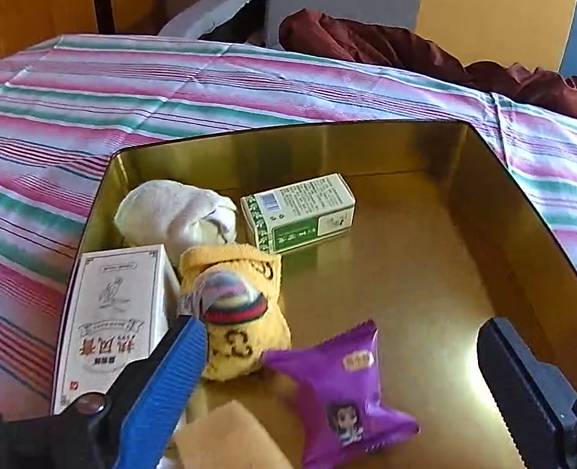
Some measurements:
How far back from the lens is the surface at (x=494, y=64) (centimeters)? Maybe 44.9 cm.
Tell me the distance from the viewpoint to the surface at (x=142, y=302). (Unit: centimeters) 18.7 cm.
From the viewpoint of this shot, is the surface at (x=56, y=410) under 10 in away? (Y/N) Y
